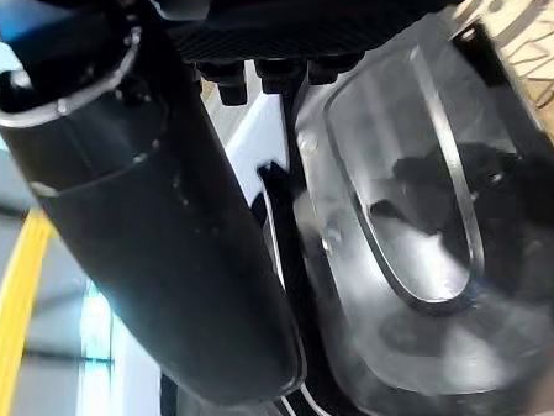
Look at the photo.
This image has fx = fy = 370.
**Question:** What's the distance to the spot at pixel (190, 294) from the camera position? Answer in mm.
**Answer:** 66

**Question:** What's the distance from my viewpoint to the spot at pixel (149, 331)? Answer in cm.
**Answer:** 6.9

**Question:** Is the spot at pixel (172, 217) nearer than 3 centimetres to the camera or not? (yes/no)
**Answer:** no

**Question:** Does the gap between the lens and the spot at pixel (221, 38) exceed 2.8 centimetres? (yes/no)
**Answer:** yes

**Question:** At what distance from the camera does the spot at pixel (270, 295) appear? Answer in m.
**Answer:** 0.077

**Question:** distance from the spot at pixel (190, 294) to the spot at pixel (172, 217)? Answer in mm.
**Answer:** 16

